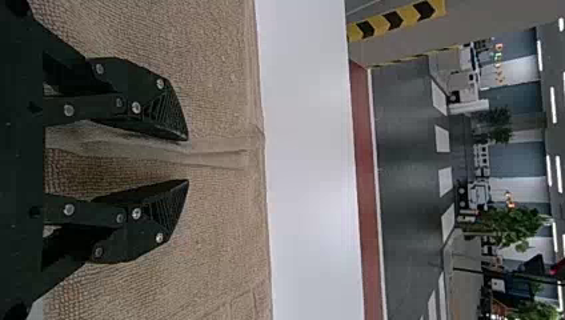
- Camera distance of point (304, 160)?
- approx. 1.2 feet
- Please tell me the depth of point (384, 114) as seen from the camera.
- approx. 11.2 feet
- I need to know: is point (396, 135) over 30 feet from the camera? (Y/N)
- N
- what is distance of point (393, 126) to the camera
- approx. 12.1 feet
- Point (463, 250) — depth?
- approx. 24.4 feet
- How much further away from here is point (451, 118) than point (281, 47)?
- approx. 26.1 feet
